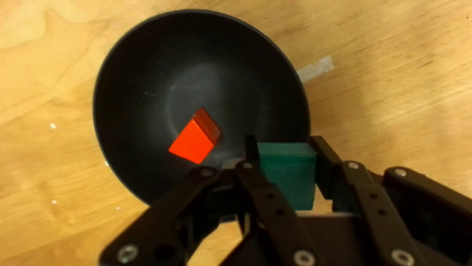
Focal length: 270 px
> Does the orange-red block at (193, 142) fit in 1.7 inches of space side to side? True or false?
true
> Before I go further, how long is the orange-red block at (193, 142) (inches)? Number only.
1.8
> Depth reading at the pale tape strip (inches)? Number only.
9.7
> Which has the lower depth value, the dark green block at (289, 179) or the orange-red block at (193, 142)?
dark green block
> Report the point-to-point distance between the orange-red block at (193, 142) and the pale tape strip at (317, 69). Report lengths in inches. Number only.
5.2
